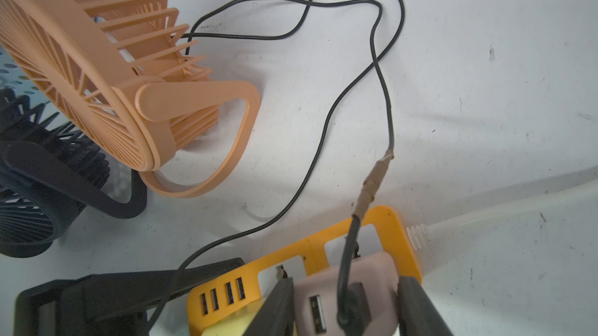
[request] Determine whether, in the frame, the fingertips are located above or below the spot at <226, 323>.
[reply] Above.
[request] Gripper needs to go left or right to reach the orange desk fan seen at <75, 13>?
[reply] Left.
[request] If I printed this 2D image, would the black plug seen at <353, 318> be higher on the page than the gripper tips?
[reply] No.
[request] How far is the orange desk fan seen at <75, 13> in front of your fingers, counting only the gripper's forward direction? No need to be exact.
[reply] 7 centimeters.
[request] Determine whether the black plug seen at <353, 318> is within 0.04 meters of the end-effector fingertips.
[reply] Yes.
